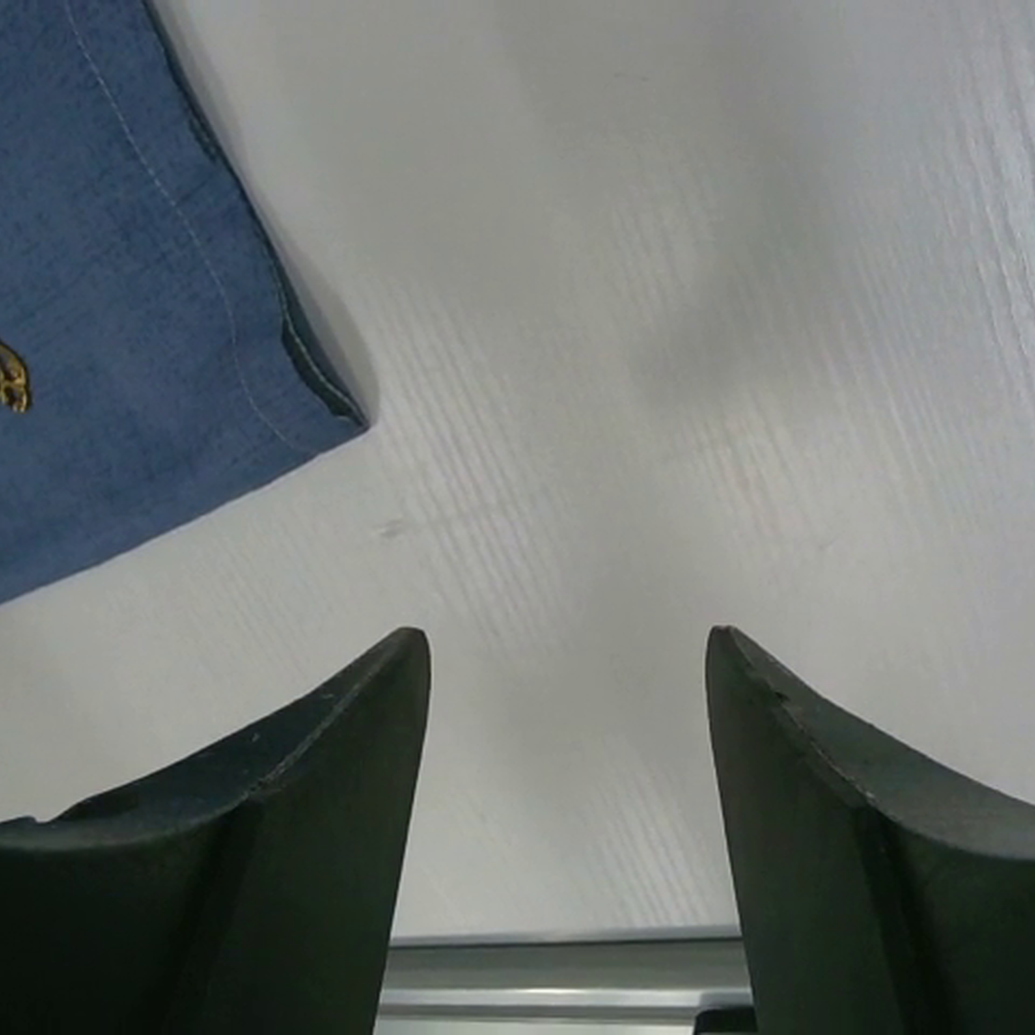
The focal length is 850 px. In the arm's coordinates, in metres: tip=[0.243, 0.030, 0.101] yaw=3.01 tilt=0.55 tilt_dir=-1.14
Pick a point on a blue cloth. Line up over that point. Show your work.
Blue cloth: at (65, 188)
Going straight down, the gripper lands at: (674, 472)
Offset right in the picture: about -0.180 m
Offset up in the picture: about 0.069 m
Picture right, in the arm's axes = (cos(yaw), sin(yaw)) = (cos(3.01), sin(3.01)) = (-0.991, 0.131)
Picture up, in the arm's axes = (-sin(yaw), cos(yaw)) = (-0.131, -0.991)
Move = offset right * picture right + offset up * picture up = -0.180 * (-0.991, 0.131) + 0.069 * (-0.131, -0.991) = (0.169, -0.092) m
Target = tip + move = (0.243, 0.030) + (0.169, -0.092) = (0.412, -0.062) m
Length of the move = sqrt(0.169^2 + (-0.092)^2) = 0.192 m
Lined up to begin with (within 0.02 m)? 0.192 >= 0.02, so no
